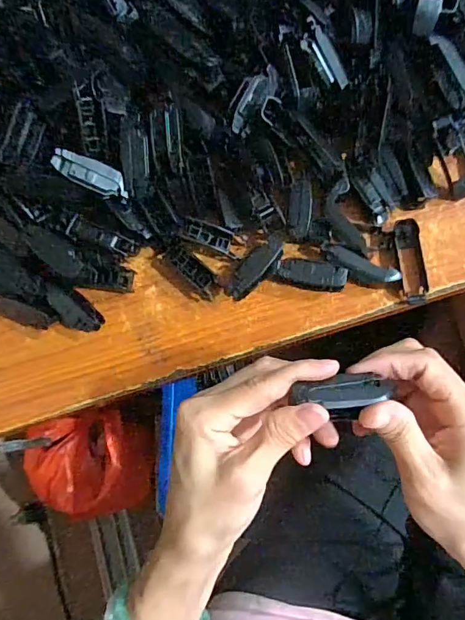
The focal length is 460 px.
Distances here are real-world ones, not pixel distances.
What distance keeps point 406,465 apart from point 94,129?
0.267 meters

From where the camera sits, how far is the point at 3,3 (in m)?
0.311

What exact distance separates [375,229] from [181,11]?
0.186m

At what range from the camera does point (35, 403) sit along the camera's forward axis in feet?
1.114

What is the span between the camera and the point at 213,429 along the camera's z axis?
0.757 ft

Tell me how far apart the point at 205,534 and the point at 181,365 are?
124mm

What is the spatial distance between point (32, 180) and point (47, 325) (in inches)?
3.94

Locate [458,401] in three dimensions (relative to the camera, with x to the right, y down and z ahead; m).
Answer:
(0.113, 0.046, 0.219)

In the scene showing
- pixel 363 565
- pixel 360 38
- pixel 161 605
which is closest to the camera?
pixel 161 605

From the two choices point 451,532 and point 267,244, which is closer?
point 451,532

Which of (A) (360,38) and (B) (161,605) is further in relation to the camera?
(A) (360,38)

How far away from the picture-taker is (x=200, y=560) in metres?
0.233

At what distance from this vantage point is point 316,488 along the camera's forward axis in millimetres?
438

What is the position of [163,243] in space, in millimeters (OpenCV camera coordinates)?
(-47, -45, 319)

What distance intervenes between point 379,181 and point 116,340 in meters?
0.214

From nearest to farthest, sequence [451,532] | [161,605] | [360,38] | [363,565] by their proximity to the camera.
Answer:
[451,532] < [161,605] < [360,38] < [363,565]

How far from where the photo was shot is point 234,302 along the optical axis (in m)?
0.322

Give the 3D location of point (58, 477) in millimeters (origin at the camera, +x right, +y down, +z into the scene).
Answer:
(-296, 289, 796)

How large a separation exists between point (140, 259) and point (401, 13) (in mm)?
233

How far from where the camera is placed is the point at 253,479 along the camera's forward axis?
221 millimetres

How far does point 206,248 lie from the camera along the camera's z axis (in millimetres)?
322

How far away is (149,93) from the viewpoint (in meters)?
0.290
